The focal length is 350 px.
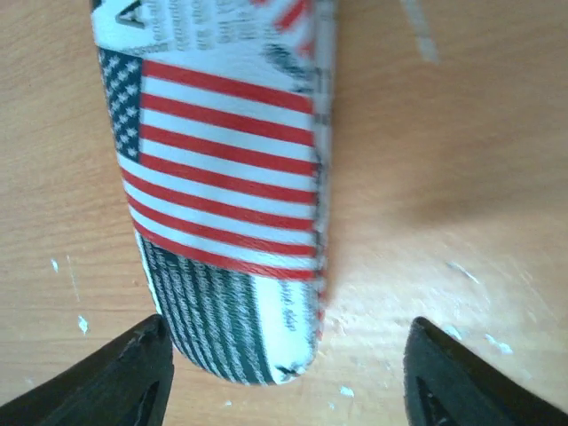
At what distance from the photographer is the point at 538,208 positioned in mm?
105

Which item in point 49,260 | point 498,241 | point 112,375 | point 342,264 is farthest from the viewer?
point 49,260

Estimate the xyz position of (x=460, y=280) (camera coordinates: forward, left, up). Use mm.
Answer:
(120, -61, -24)

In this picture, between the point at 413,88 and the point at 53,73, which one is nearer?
the point at 413,88

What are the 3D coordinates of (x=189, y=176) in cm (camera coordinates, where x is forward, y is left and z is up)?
(9.4, 2.5, 1.0)

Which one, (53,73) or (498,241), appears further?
(53,73)

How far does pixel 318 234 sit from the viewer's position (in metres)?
0.10

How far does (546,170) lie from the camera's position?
10.1 cm

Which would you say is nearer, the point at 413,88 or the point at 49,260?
the point at 413,88

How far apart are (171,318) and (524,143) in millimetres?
123

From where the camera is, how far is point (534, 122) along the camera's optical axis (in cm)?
9.8

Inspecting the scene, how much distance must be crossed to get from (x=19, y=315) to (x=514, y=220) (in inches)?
10.57

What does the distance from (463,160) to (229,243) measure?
76mm

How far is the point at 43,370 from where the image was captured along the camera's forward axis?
0.23 meters

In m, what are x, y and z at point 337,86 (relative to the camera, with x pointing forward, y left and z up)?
(0.111, -0.017, 0.040)

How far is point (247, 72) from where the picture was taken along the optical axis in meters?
0.08

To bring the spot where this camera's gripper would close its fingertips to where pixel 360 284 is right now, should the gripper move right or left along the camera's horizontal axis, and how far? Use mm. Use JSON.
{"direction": "right", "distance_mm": 28}

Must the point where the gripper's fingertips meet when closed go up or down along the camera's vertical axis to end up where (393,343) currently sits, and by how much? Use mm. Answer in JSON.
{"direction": "down", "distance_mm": 20}

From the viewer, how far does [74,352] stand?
21.1cm

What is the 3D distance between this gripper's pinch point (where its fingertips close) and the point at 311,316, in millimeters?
20

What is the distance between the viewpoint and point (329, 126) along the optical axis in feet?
0.37

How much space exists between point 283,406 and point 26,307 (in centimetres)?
16.7

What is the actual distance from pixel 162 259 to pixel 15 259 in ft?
0.48

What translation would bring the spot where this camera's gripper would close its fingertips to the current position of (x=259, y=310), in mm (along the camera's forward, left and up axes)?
(12, 9, 2)

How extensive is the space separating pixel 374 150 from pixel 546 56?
51mm

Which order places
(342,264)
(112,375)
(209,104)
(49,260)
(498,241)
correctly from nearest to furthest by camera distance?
(112,375), (209,104), (498,241), (342,264), (49,260)

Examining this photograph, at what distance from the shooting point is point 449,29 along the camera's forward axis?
9.6 centimetres
